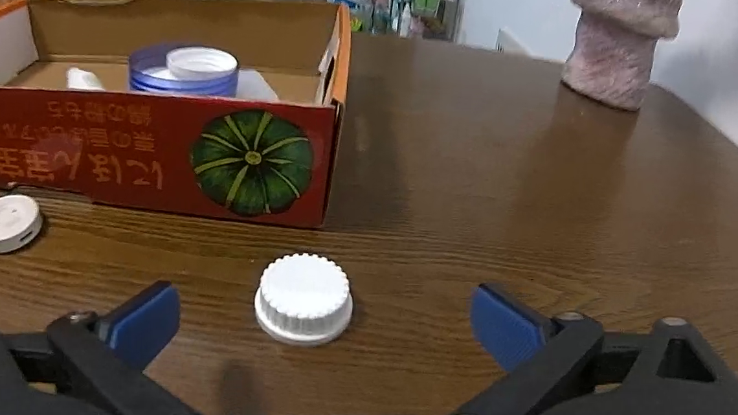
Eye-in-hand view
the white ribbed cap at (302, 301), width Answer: 3.9 cm
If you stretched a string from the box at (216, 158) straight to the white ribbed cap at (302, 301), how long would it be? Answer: 8.2 cm
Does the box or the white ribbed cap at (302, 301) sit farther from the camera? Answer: The box
